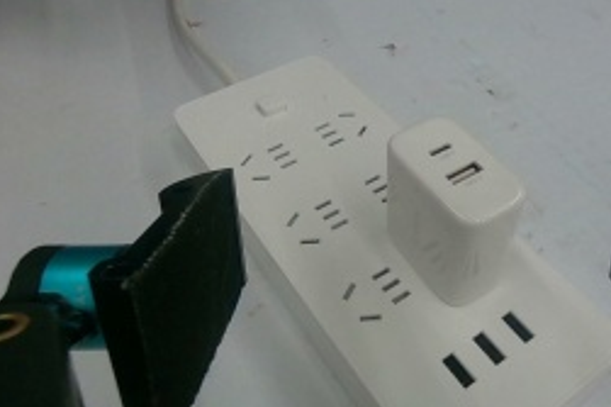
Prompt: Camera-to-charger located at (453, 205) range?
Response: It's about 16.0cm away.

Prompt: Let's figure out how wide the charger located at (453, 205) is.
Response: Probably around 5.5cm.

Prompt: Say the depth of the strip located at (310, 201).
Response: That's 22.4cm.

